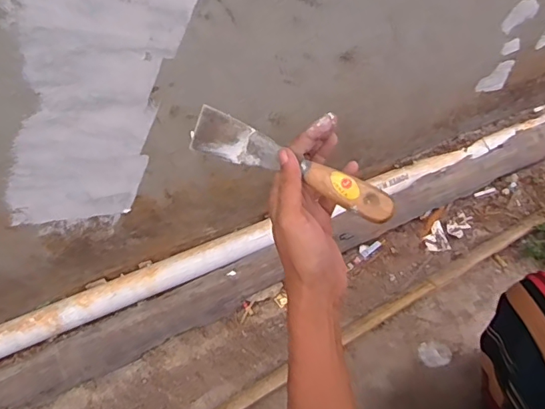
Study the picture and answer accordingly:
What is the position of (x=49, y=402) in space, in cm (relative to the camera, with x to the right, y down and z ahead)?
(-33.3, 29.6, 73.6)

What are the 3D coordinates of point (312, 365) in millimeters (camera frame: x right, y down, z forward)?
(30, 120, 365)

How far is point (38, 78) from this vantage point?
0.443m

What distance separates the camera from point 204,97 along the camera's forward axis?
554mm

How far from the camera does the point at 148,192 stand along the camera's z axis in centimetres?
65.3

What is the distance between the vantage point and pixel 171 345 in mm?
781

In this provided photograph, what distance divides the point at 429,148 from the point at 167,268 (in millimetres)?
511

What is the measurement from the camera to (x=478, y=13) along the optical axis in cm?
65.3

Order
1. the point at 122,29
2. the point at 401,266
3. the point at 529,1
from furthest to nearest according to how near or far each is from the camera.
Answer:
the point at 401,266, the point at 529,1, the point at 122,29

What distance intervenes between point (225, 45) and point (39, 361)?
0.538 meters

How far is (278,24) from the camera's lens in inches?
20.21

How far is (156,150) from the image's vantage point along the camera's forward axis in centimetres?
59.4

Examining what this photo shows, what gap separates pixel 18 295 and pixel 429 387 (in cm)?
63.9

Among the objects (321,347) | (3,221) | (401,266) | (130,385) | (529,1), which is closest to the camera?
(321,347)

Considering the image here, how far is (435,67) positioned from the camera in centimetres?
71.3

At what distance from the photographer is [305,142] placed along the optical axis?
39.0 cm

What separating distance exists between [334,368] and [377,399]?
443mm

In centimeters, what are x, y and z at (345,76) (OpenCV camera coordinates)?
(9.4, -16.4, 63.0)

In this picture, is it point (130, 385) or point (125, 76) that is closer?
point (125, 76)

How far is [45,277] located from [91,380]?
179mm

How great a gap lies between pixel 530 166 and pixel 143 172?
0.734 m

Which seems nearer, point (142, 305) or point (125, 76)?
point (125, 76)

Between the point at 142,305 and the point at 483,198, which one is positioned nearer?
the point at 142,305
